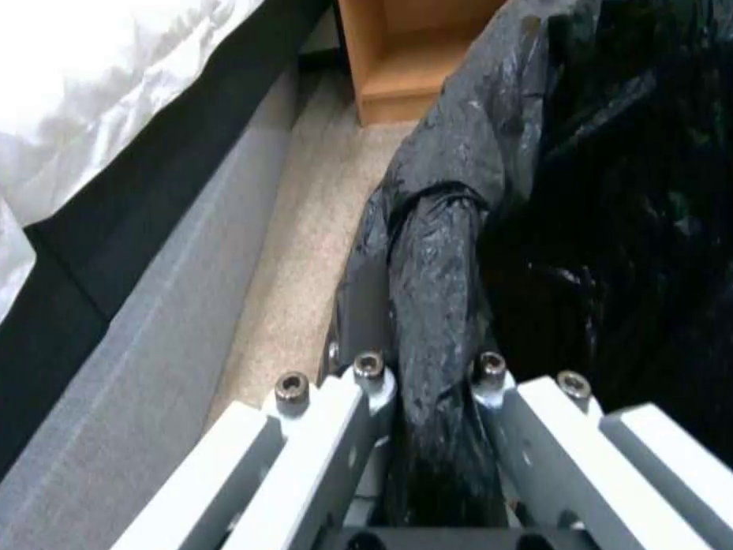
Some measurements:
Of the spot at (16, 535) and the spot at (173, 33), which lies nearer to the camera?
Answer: the spot at (16, 535)
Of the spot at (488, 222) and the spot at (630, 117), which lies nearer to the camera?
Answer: the spot at (488, 222)
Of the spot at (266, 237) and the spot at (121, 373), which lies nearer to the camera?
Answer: the spot at (121, 373)
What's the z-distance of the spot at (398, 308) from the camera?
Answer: about 10.7 centimeters
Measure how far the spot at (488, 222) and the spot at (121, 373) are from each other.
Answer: about 45.6 centimeters
